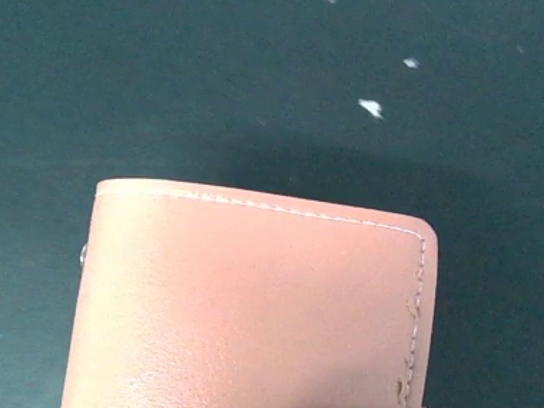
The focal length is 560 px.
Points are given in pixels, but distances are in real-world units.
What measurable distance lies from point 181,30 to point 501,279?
0.396 feet

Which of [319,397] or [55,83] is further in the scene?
[55,83]

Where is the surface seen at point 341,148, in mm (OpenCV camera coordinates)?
(20, -16, 167)

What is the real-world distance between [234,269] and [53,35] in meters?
0.121

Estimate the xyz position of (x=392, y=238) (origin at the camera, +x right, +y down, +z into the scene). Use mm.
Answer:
(23, 7, 108)

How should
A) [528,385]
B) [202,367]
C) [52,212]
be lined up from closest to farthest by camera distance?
[202,367]
[528,385]
[52,212]

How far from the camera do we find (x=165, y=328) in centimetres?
9.7

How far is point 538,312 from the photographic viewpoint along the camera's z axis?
0.153 meters

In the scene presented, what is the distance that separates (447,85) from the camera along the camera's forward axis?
16.8 centimetres

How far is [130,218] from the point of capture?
10.2 cm

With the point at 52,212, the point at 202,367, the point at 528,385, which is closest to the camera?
the point at 202,367

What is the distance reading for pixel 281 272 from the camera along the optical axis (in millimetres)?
102

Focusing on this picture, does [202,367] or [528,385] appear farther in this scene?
[528,385]

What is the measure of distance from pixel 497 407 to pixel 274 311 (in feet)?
0.284

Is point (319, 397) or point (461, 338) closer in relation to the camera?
point (319, 397)

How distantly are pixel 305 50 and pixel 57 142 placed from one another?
81mm

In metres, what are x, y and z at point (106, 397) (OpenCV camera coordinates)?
(-0.029, 0.034, 0.096)

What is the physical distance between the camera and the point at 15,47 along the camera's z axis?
0.182 m

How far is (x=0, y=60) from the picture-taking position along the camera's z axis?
0.181m

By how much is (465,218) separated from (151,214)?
97 mm

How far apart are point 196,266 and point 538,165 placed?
0.365ft

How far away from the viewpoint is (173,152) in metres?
0.171

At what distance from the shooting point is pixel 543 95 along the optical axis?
166mm
